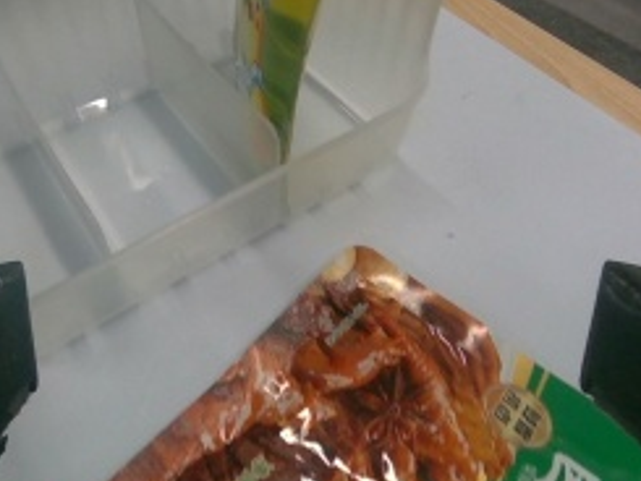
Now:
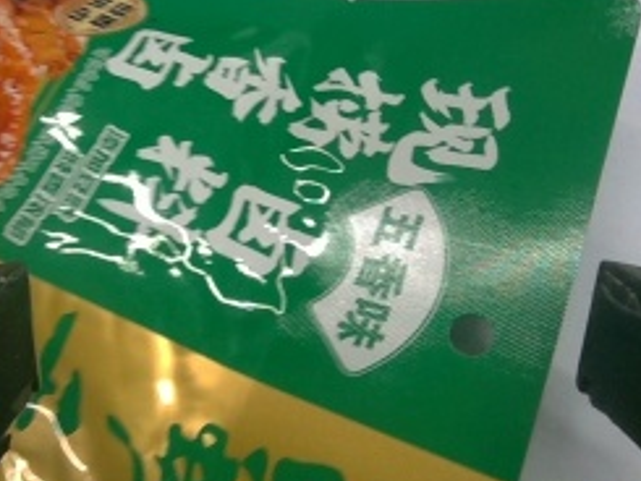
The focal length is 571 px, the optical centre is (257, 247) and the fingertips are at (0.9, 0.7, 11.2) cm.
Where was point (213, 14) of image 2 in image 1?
[608, 452]
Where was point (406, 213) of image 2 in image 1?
out of view
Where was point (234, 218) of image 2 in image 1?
out of view
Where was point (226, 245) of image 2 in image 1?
out of view
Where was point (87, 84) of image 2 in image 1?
out of view
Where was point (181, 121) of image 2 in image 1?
out of view
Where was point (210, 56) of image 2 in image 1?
out of view
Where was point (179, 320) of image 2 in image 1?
out of view
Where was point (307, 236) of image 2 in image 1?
out of view
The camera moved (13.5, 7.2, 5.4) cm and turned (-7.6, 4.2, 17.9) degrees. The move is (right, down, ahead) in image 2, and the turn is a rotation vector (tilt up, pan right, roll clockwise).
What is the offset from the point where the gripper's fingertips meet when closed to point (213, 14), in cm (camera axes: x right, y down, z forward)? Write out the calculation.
Same point in image 1: (608, 452)
Lens distortion: small
With the camera's turn undone = (608, 452) rotated by (7.6, -4.2, -17.9) degrees = (576, 262)
Parallax in x = 576 − 213 = 363 px
Pixels from centre = 576 − 257 = 319 px
Depth = (focal length × move right − pixels from centre × move ahead) / parallax = (571 × 13.5 − 319 × 5.4) / 363 = (7708.5 − 1722.6) / 363 = 5985.9 / 363 = 16.5 cm
Right of the camera = (x − centre x) × depth / focal length = (213 − 257) × 16.5 / 571 = -1.3 cm
Down from the camera = (y − centre y) × depth / focal length = (14 − 247) × 16.5 / 571 = -6.7 cm
Offset = (right, down, depth) − fingertips = (-1.3, -6.7, 16.5) − (0.9, 0.7, 11.2) = (-2.2, -7.4, 5.3) cm
Is that point where the fingertips would close? no
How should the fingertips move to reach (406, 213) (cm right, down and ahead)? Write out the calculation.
Same point in image 1: out of view, so can't triangulate
Depth by eye ≈ 12.1 cm
Right of the camera = (x − centre x) × depth / focal length = (406 − 257) × 12.1 / 571 = 3.2 cm
Down from the camera = (y − centre y) × depth / focal length = (213 − 247) × 12.1 / 571 = -0.7 cm
Offset = (right, down, depth) − fingertips = (3.2, -0.7, 12.1) − (0.9, 0.7, 11.2) = (2.3, -1.4, 0.9) cm
Is that point where the fingertips would close? maybe
